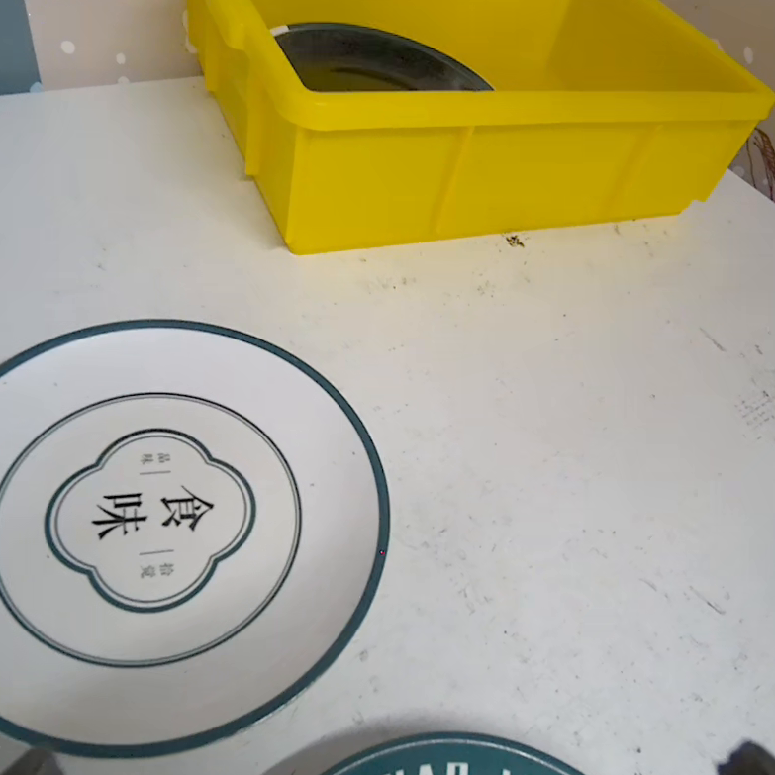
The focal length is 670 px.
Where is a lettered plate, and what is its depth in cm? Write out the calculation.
Position in the image: (139, 539)
Edge pixels: (137, 321), (137, 755)
Span in the image = 755 − 321 = 434 px
True span ≈ 17.5 cm
Depth = focal length × true span / span in the image = 670 × 17.5 / 434 = 27.0 cm
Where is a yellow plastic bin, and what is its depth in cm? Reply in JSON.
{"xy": [614, 119], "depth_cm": 40.5}
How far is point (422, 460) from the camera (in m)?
0.325
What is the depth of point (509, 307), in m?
0.413
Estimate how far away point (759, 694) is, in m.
0.286
